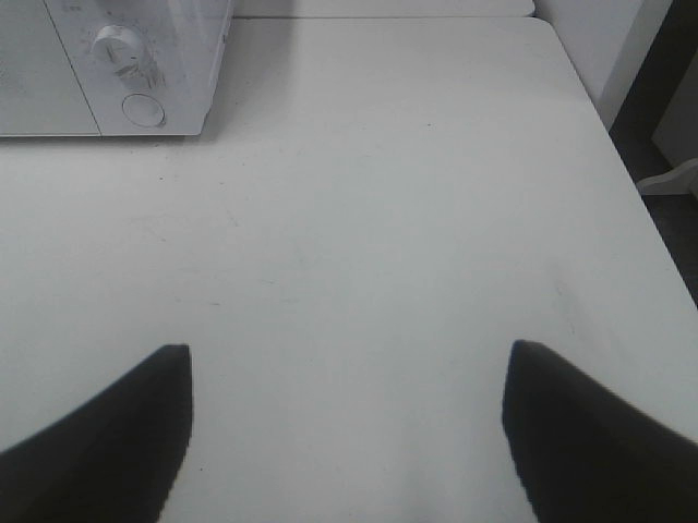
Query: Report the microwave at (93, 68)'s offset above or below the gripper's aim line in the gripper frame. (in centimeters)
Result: up 4.3
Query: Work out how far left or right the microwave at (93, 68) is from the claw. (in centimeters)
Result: left 20.2
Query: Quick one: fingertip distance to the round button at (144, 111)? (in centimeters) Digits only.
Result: 43.2
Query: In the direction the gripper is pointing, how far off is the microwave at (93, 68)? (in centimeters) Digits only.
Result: 37.3
